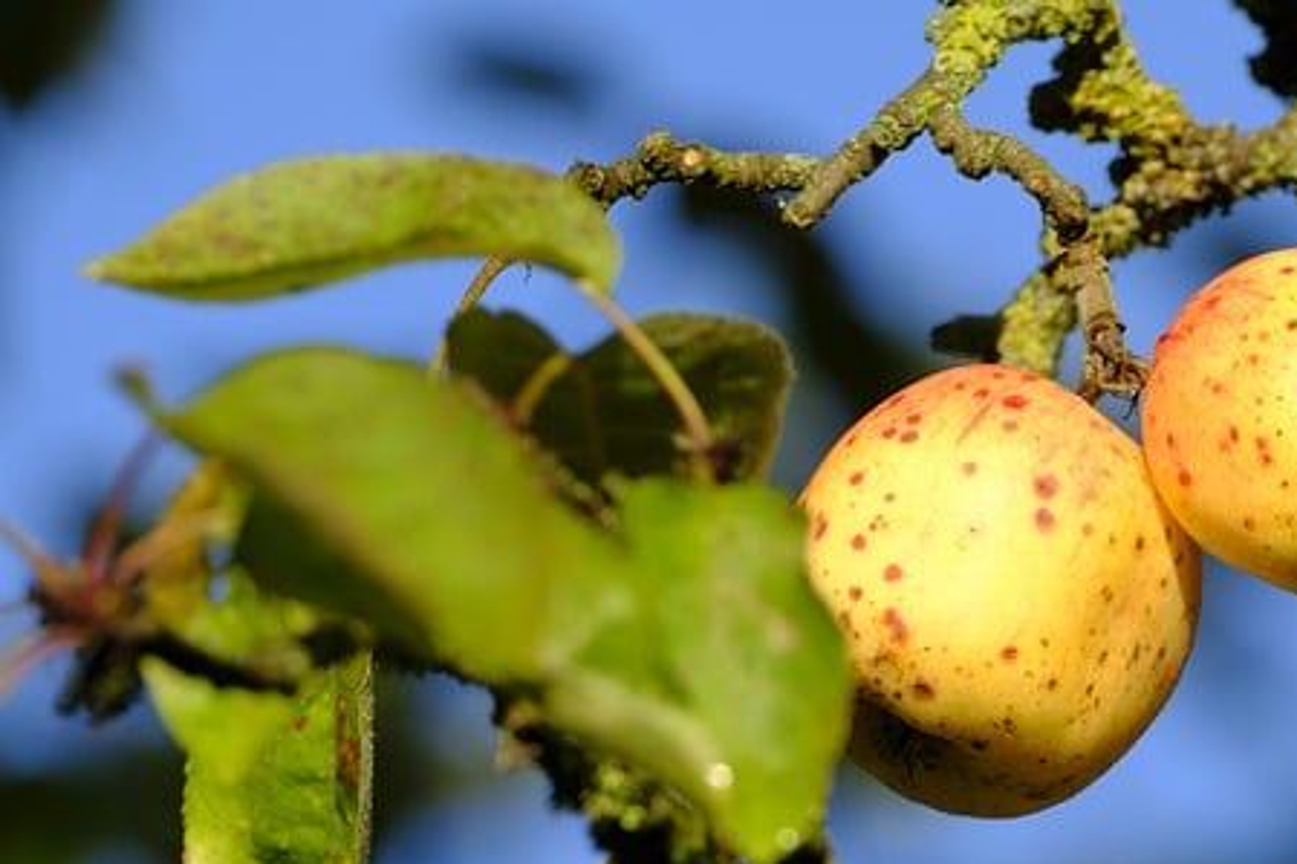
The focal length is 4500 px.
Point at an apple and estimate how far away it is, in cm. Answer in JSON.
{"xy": [1000, 590], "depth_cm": 61.9}
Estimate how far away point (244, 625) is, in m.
0.504
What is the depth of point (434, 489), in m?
0.449
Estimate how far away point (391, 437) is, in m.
0.454
